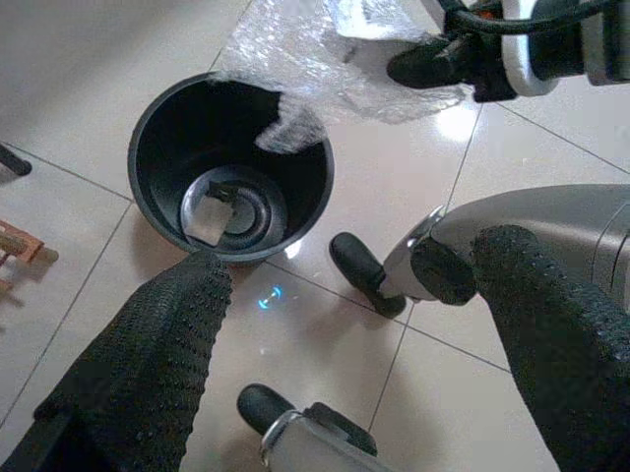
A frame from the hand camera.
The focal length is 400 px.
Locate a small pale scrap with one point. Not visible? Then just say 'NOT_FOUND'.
(208, 215)
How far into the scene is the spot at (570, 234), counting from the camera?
251 millimeters
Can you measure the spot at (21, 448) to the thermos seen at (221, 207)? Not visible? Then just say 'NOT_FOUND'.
NOT_FOUND
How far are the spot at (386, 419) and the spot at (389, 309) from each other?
189 millimeters
